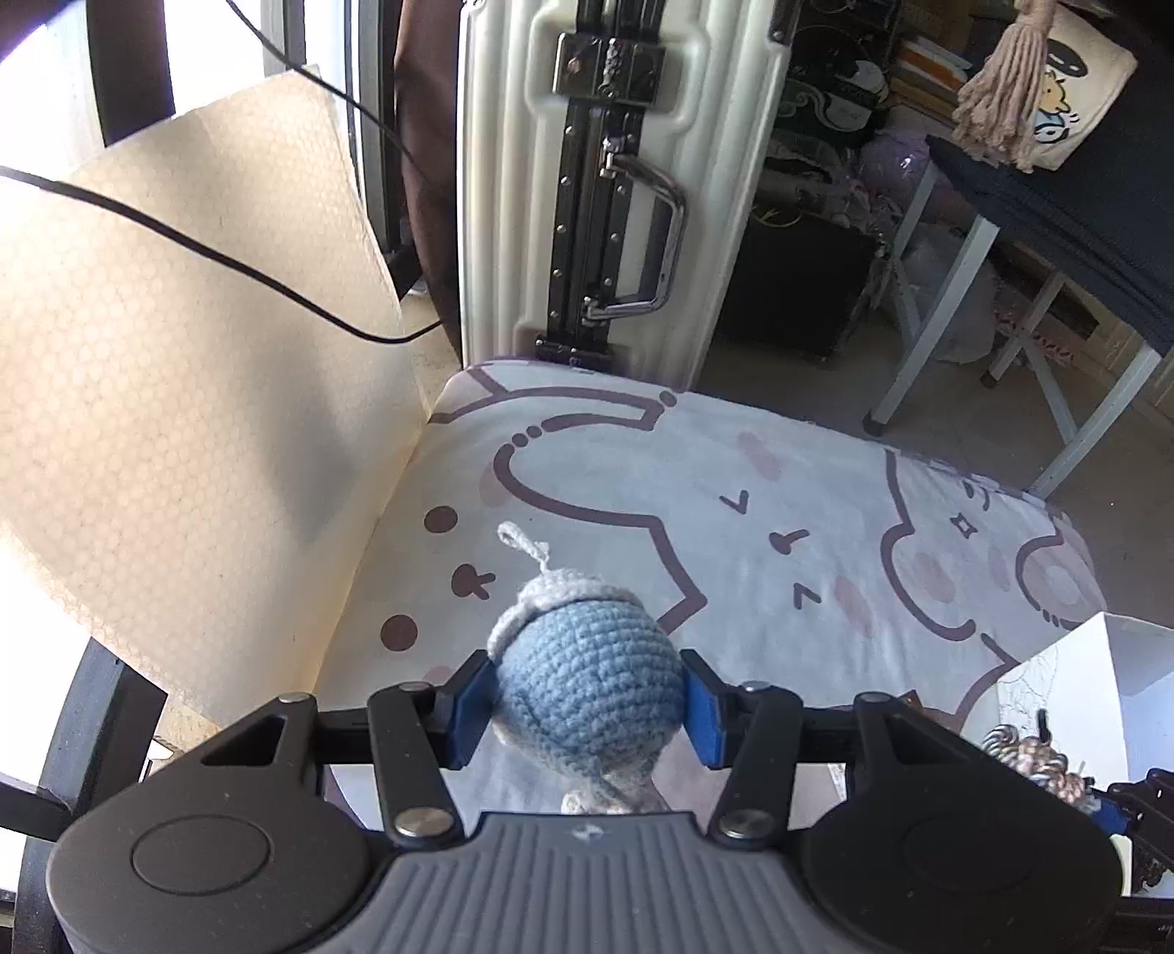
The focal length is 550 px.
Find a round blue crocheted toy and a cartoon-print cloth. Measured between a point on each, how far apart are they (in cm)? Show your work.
Round blue crocheted toy: pixel (588, 674), depth ≈ 11.9 cm
Cartoon-print cloth: pixel (825, 564), depth ≈ 37.3 cm
Offset in the image plane ≈ 17.4 cm
Depth offset = 37.3 - 11.9 = 25.4 cm
Straight-line distance = sqrt(offset in the image plane^2 + depth offset^2) = sqrt(17.4^2 + 25.4^2) = 30.8 cm
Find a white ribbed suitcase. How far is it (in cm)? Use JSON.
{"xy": [588, 111], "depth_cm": 29.3}
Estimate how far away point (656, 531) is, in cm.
37.4
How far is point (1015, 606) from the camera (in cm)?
37.8
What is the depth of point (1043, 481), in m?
0.65
